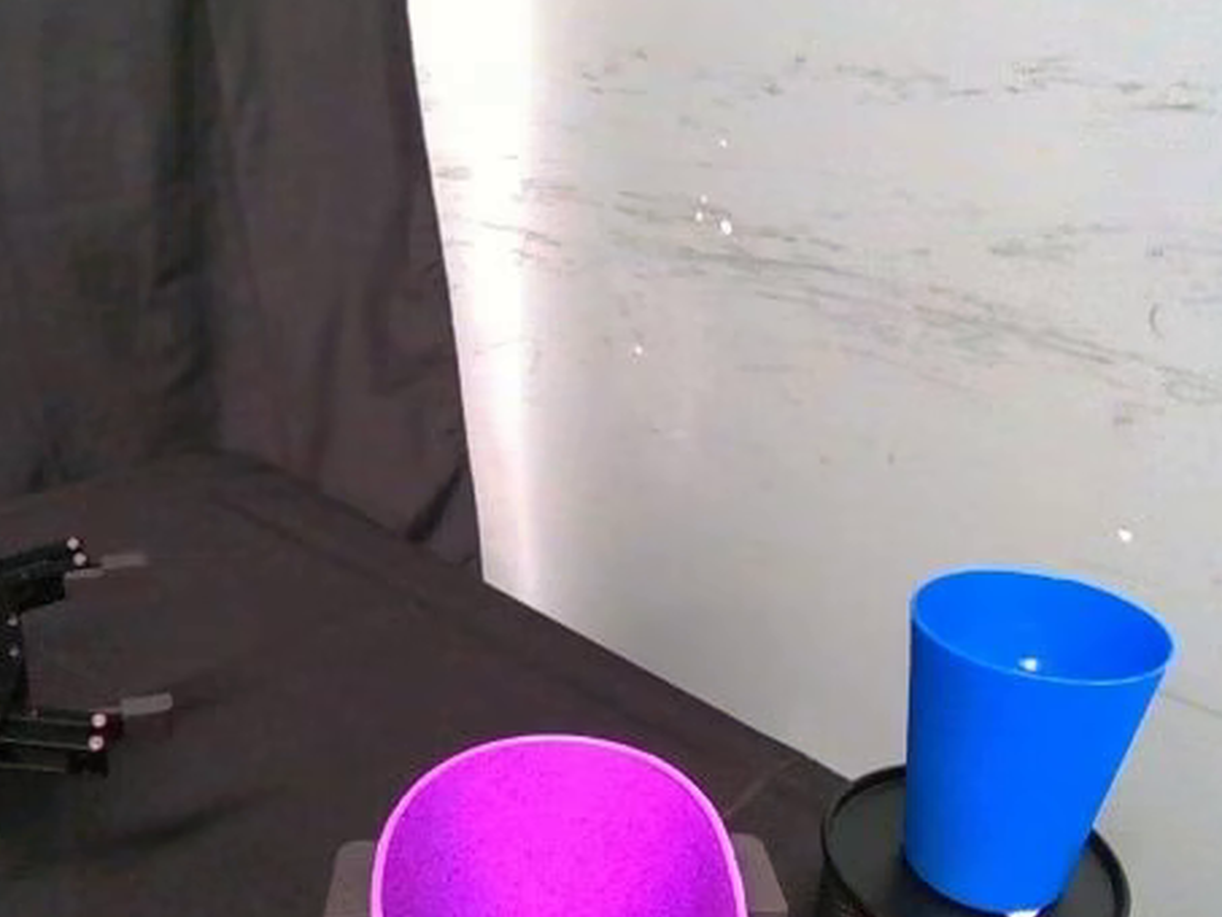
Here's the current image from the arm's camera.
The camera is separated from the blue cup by 25.8 centimeters.
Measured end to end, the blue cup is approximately 9.6 centimeters.
